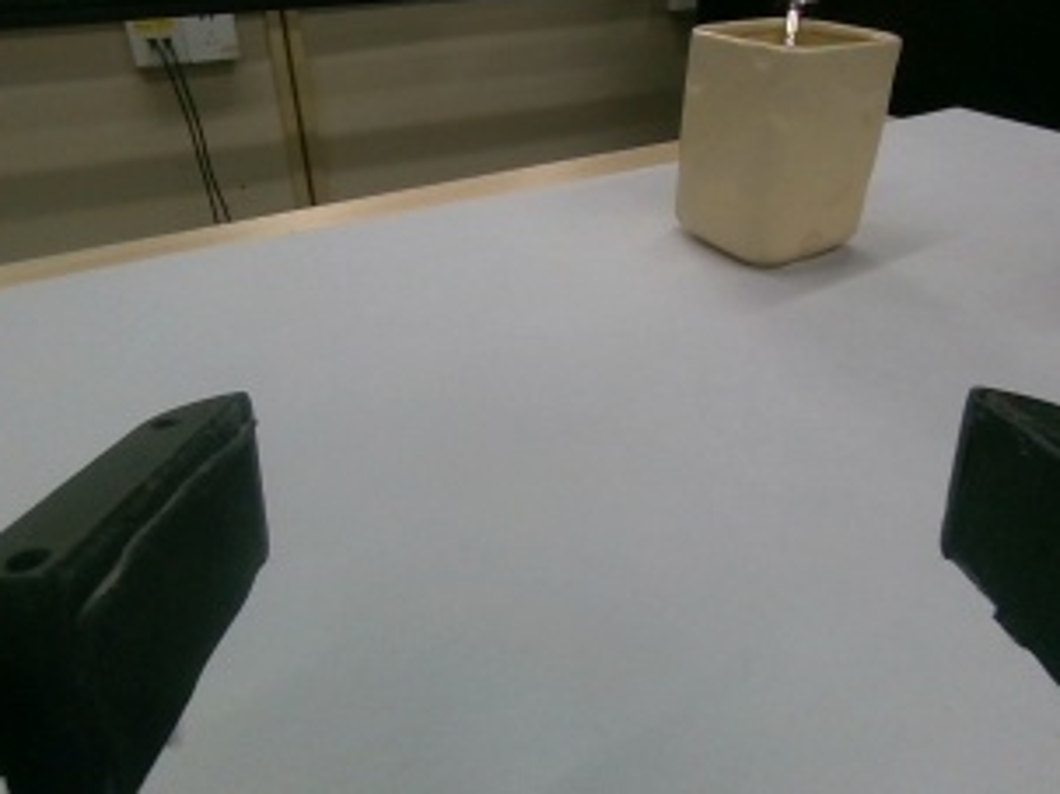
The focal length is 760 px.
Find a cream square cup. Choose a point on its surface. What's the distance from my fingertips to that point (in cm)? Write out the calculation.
Where the fingertips would meet: at (594, 425), depth ≈ 11.4 cm
Cream square cup: at (781, 103), depth ≈ 34.7 cm
Ahead = object depth - fingertip depth = 34.7 - 11.4 = 23.3 cm
Right of the fingertips ≈ 10.6 cm
Down from the fingertips ≈ -13.2 cm
Total distance = √(ahead² + right² + down²) = √(23.3² + 10.6² + (-13.2)²) = 28.8 cm
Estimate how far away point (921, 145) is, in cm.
58.5
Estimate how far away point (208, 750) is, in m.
0.178
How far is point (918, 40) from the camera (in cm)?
109.5
